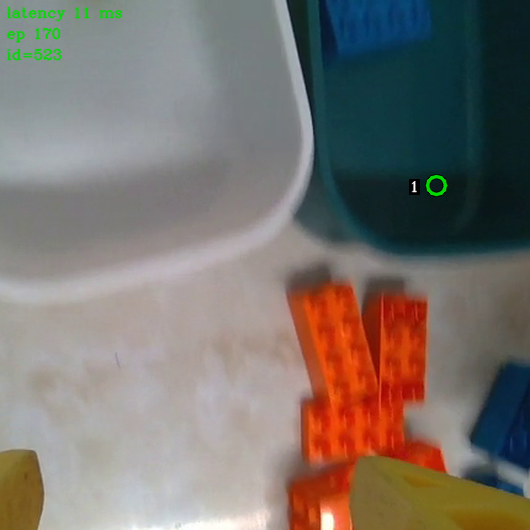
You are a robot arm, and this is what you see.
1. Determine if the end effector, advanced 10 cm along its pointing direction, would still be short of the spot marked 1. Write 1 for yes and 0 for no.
1
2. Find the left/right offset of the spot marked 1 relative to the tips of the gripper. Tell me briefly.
It's 14.8 cm right.
